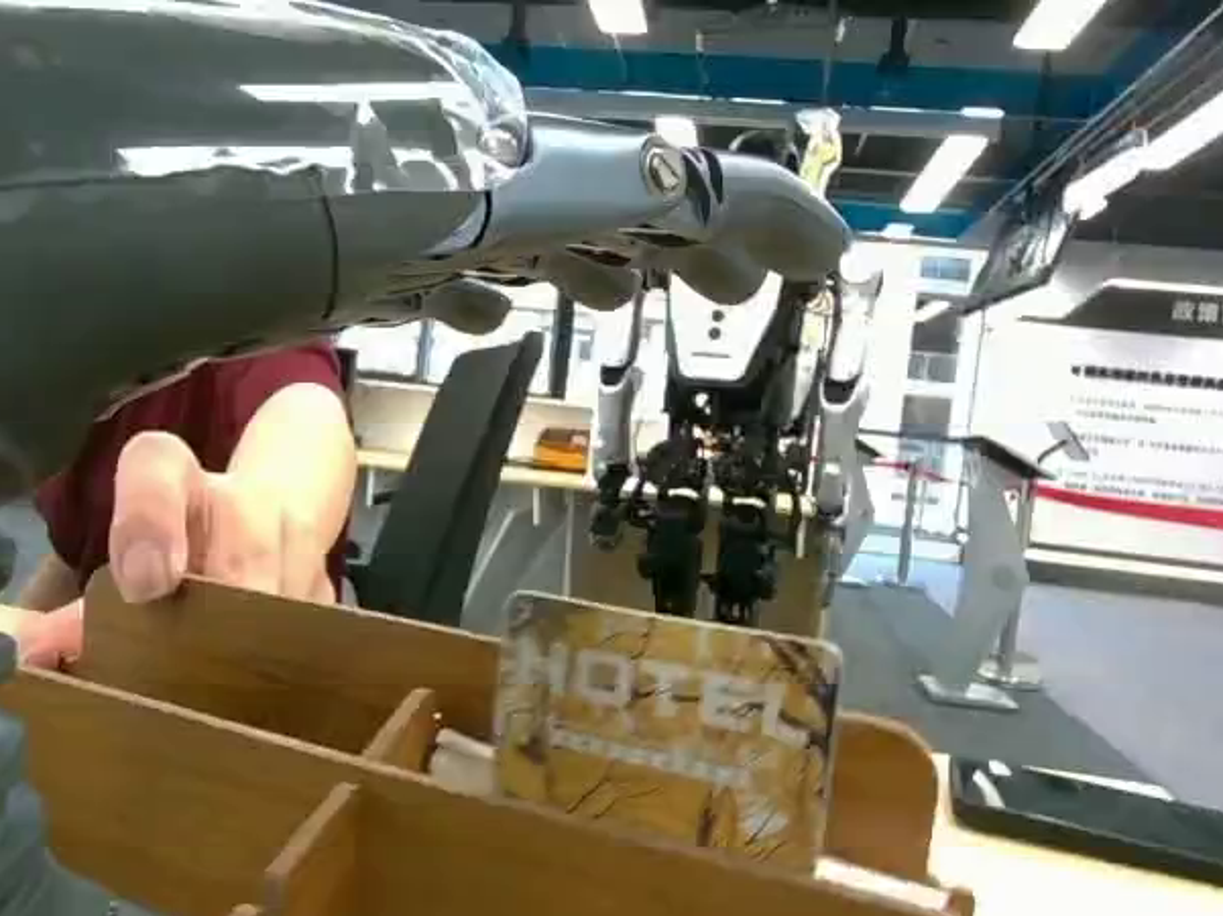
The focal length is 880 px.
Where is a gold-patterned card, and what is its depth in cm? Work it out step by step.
Pixel: (666, 713)
Endpoints: (499, 703), (830, 759)
Size in pixels = √((830 - 499)² + (759 - 703)²) = 336 px
Actual size ≈ 4.7 cm
Depth = focal length × actual size / size in pixels = 880 × 4.7 / 336 = 12.3 cm
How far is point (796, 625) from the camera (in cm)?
227.1
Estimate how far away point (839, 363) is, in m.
1.820
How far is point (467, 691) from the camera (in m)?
0.155
